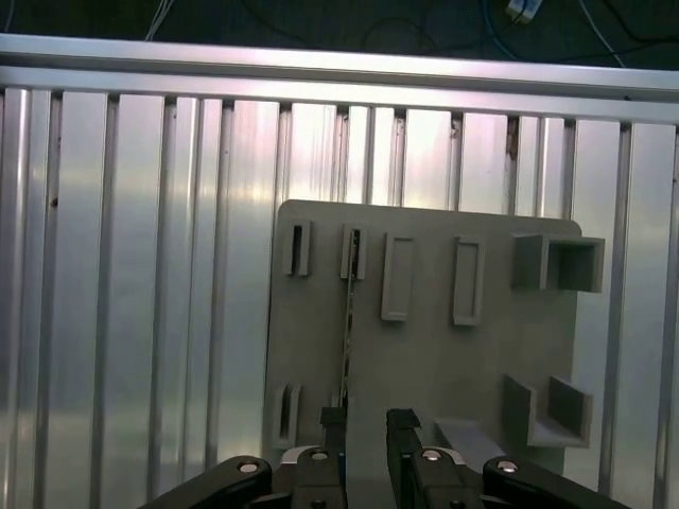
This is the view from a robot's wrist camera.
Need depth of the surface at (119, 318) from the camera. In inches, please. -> 11.4 in
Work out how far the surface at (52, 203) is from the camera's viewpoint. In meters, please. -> 0.293 m
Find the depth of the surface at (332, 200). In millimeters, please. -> 292 mm
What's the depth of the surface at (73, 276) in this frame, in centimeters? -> 28.9 cm
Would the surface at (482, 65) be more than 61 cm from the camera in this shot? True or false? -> false
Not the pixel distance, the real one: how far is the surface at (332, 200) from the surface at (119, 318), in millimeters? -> 169 mm
